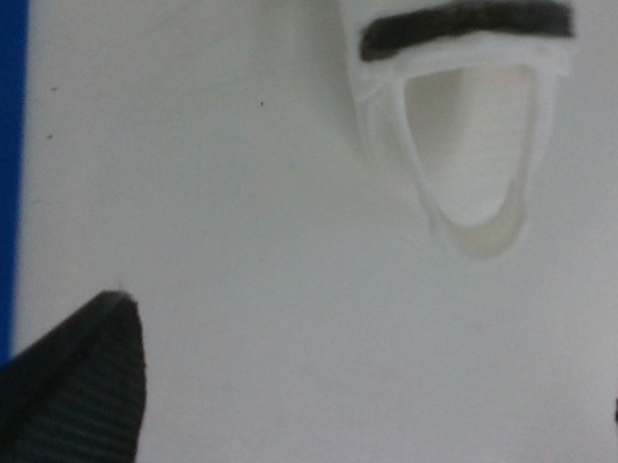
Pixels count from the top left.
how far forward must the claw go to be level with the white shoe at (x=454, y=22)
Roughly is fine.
around 0.04m

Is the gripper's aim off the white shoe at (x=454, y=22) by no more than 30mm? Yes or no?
no

